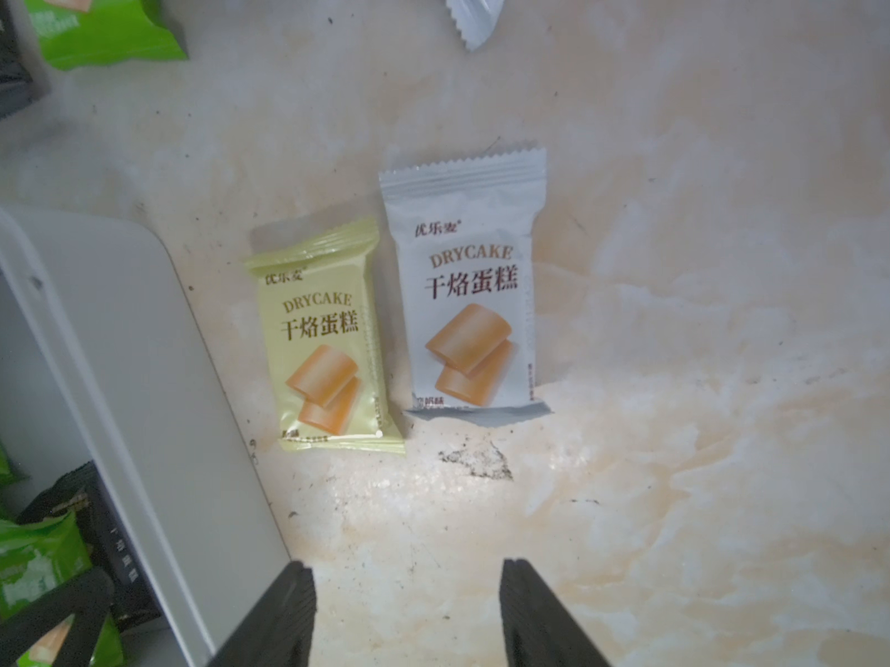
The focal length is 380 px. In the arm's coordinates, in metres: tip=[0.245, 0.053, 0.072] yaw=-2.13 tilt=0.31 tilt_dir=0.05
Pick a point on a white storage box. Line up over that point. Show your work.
White storage box: at (47, 297)
Where the gripper would land: (439, 445)
Error right in the image ≈ -0.114 m
Error up in the image ≈ 0.060 m
Image right, in the arm's axes = (cos(yaw), sin(yaw)) = (cos(-2.13), sin(-2.13)) = (-0.531, -0.848)
Image up, in the arm's axes = (-sin(yaw), cos(yaw)) = (0.848, -0.531)
Move = error right · image right + error up · image up = -0.114 · (-0.531, -0.848) + 0.060 · (0.848, -0.531) = (0.111, 0.065) m
Goal = tip + move = (0.245, 0.053) + (0.111, 0.065) = (0.356, 0.118) m
Distance to move = √(0.111² + 0.065²) = 0.129 m
Lined up already (within 0.02 m)? 0.129 ≥ 0.02, so no
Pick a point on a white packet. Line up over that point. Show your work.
White packet: at (463, 207)
Where the gripper would land: (439, 445)
Error right in the image ≈ 0.007 m
Error up in the image ≈ 0.086 m
Image right, in the arm's axes = (cos(yaw), sin(yaw)) = (cos(-2.13), sin(-2.13)) = (-0.531, -0.848)
Image up, in the arm's axes = (-sin(yaw), cos(yaw)) = (0.848, -0.531)
Move = error right · image right + error up · image up = 0.007 · (-0.531, -0.848) + 0.086 · (0.848, -0.531) = (0.069, -0.052) m
Goal = tip + move = (0.245, 0.053) + (0.069, -0.052) = (0.314, 0.001) m
Distance to move = √(0.069² + (-0.052)²) = 0.086 m
Lined up already (within 0.02 m)? 0.086 ≥ 0.02, so no
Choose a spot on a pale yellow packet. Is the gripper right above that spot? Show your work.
Pale yellow packet: at (314, 279)
Where the gripper would land: (439, 445)
Error right in the image ≈ -0.046 m
Error up in the image ≈ 0.063 m
Image right, in the arm's axes = (cos(yaw), sin(yaw)) = (cos(-2.13), sin(-2.13)) = (-0.531, -0.848)
Image up, in the arm's axes = (-sin(yaw), cos(yaw)) = (0.848, -0.531)
Move = error right · image right + error up · image up = -0.046 · (-0.531, -0.848) + 0.063 · (0.848, -0.531) = (0.078, 0.006) m
Goal = tip + move = (0.245, 0.053) + (0.078, 0.006) = (0.323, 0.059) m
Distance to move = √(0.078² + 0.006²) = 0.078 m
Lined up (within 0.02 m)? 0.078 ≥ 0.02, so no
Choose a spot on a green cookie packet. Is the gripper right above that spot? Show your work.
Green cookie packet: at (88, 31)
Where the gripper would land: (439, 445)
Error right in the image ≈ -0.125 m
Error up in the image ≈ 0.143 m
Image right, in the arm's axes = (cos(yaw), sin(yaw)) = (cos(-2.13), sin(-2.13)) = (-0.531, -0.848)
Image up, in the arm's axes = (-sin(yaw), cos(yaw)) = (0.848, -0.531)
Move = error right · image right + error up · image up = -0.125 · (-0.531, -0.848) + 0.143 · (0.848, -0.531) = (0.188, 0.030) m
Goal = tip + move = (0.245, 0.053) + (0.188, 0.030) = (0.433, 0.083) m
Distance to move = √(0.188² + 0.030²) = 0.190 m
Lined up (within 0.02 m)? 0.190 ≥ 0.02, so no
